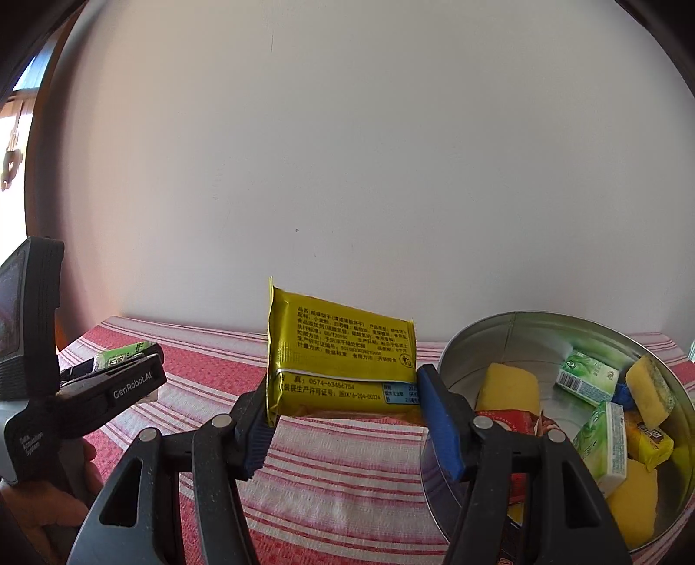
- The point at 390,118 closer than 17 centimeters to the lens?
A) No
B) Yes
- A
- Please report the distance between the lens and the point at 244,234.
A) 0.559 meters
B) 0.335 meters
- B
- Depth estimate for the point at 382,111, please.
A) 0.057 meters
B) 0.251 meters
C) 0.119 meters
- B
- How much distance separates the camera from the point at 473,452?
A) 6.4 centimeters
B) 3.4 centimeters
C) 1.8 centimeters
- A
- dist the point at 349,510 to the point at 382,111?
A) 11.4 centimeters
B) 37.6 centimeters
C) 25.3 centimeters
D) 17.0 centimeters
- B
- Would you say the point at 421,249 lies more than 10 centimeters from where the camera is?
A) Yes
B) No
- A
